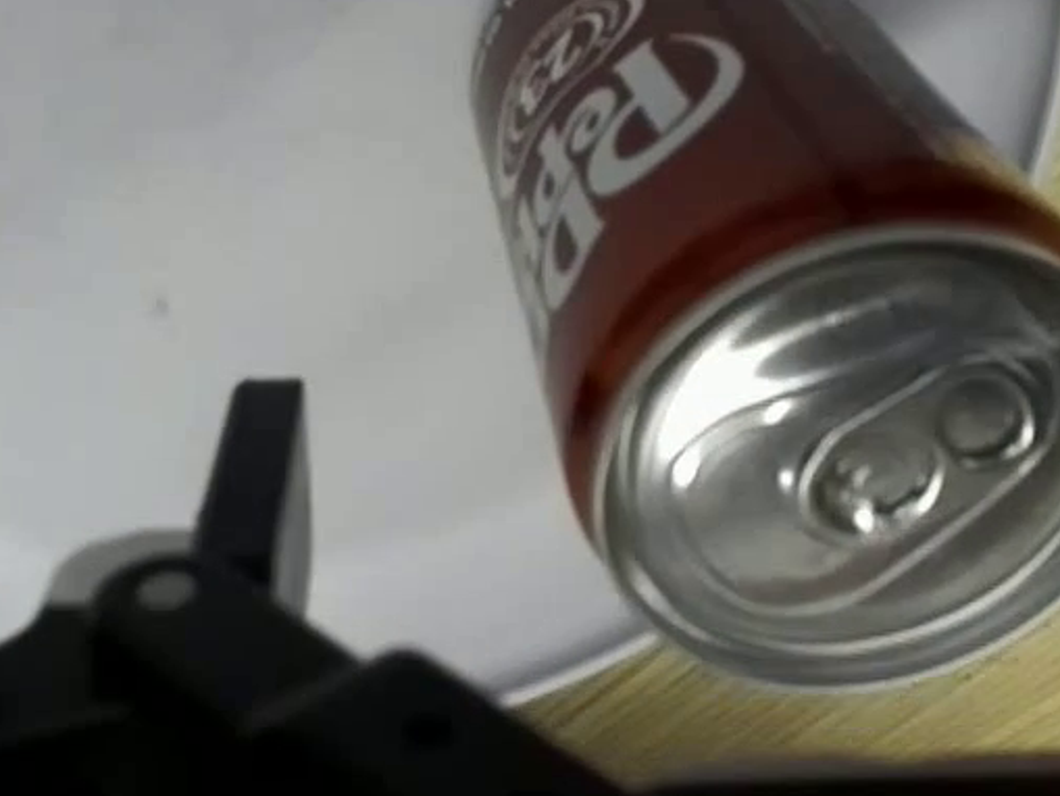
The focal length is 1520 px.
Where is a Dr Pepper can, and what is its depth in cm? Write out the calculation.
Position in the image: (840, 353)
Edges: (570, 494), (961, 119)
Size in the image = sqrt((961 - 570)^2 + (494 - 119)^2) = 542 px
Actual size ≈ 5.3 cm
Distance = focal length * actual size / size in the image = 1520 * 5.3 / 542 = 14.9 cm
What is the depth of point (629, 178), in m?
0.156
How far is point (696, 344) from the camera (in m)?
0.137
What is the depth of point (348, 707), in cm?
9.2
